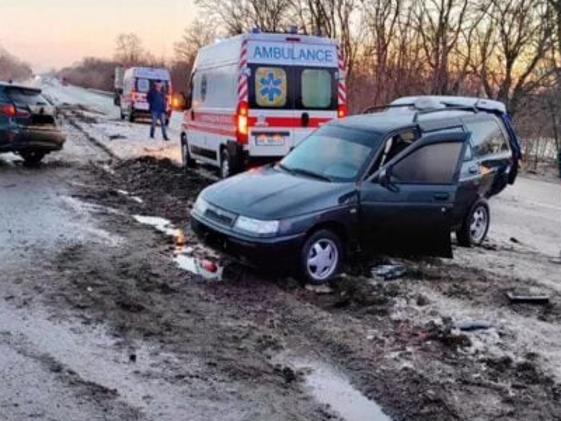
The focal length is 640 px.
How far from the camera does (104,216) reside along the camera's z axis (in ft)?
30.4

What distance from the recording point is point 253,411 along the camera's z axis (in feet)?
12.5

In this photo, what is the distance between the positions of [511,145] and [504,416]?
6.10m

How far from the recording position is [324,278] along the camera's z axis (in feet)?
21.0

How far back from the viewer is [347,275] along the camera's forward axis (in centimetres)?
660

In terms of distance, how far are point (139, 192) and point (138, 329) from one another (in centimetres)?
678

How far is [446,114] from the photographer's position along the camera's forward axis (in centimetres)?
810

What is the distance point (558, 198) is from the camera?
45.4 ft

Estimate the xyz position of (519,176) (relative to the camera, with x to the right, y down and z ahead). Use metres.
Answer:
(7.07, -1.02, 18.74)

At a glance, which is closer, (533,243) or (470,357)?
(470,357)

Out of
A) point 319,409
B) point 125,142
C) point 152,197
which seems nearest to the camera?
point 319,409

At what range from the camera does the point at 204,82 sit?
1352 centimetres

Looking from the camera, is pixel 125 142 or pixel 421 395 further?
pixel 125 142

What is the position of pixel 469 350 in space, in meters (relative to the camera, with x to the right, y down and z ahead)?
(1.42, 1.05, 4.77)

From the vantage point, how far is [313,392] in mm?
4135

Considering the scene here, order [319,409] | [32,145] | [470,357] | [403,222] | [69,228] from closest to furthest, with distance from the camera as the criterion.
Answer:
[319,409] < [470,357] < [403,222] < [69,228] < [32,145]

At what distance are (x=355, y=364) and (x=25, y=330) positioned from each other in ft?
8.10

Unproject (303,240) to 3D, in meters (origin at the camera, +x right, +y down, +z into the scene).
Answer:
(0.22, 0.29, 6.18)

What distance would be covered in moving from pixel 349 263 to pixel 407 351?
2.32 meters

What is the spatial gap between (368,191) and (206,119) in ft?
23.6

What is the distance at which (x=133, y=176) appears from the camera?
44.0 ft

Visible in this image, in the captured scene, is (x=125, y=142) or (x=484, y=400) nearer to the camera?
(x=484, y=400)

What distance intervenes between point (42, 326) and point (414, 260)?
13.2ft
